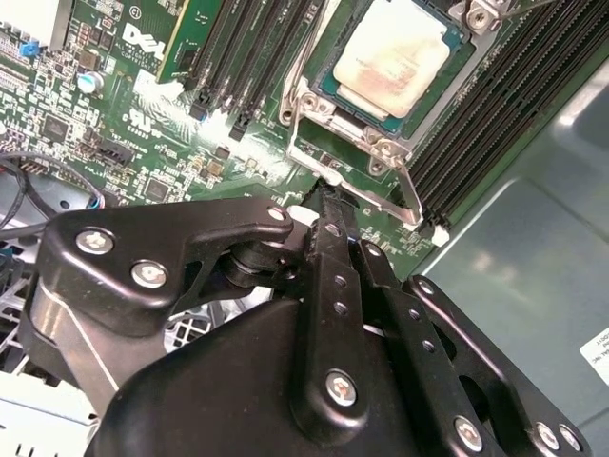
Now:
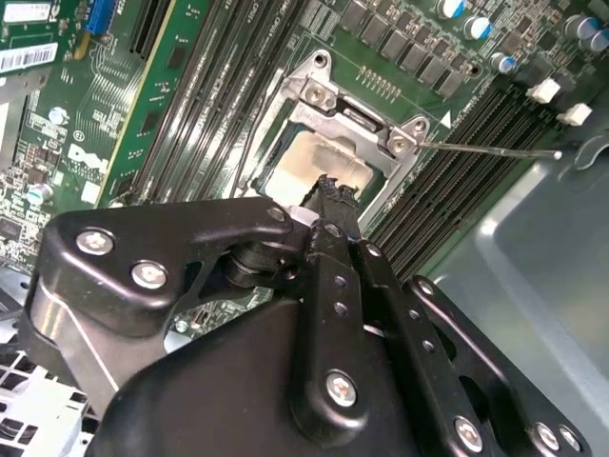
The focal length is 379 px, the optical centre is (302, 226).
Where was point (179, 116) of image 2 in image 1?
out of view
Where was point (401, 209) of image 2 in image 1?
[473, 100]
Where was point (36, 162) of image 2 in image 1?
[88, 45]
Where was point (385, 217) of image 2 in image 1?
[455, 111]
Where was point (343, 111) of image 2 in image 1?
out of view
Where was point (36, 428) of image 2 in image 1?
hidden
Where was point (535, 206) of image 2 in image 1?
out of view
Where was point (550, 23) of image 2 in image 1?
out of view
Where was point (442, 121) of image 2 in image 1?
out of view
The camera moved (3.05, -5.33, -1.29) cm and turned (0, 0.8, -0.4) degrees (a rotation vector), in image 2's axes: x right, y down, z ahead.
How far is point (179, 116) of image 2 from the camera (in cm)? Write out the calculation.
Same point in image 1: out of view, so can't triangulate
Depth by eye ≈ 17.2 cm
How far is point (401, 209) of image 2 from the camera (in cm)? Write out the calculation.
Same point in image 1: (473, 100)
Lens distortion: small
With the camera's turn undone = (473, 100) rotated by (0, -0.8, 0.4) degrees = (468, 102)
Shift in y = 102 - 209 = -107 px
Pixels from centre = 102 - 226 = -124 px
Depth = (focal length · move down - pixels from centre · move ahead) / shift = (379 · (-5.33) - (-124) · (-1.29)) / (-107) = (-2020.07 - 159.96) / (-107) = -2180.03 / (-107) = 20.4 cm
